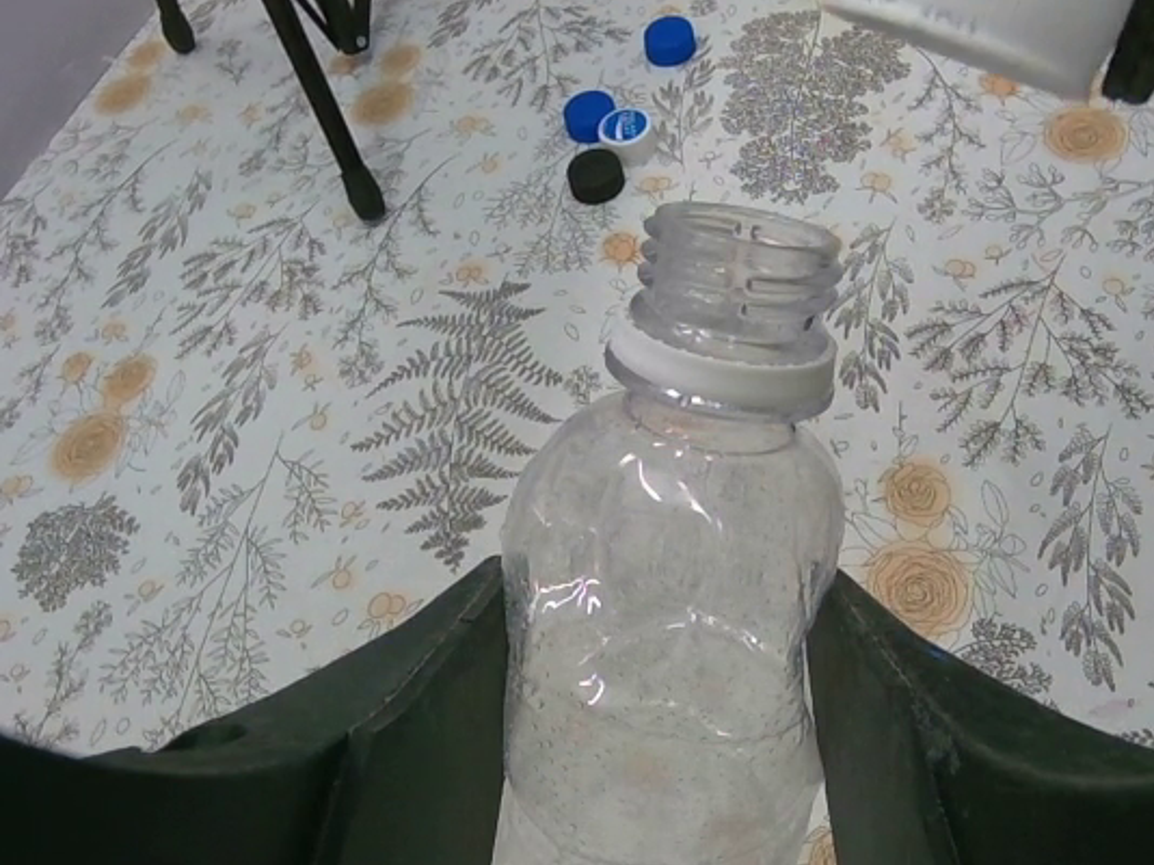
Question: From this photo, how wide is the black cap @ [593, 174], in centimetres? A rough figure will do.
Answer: 3 cm

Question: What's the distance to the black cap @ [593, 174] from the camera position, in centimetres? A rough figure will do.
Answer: 45 cm

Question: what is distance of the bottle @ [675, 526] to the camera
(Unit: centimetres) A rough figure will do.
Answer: 12 cm

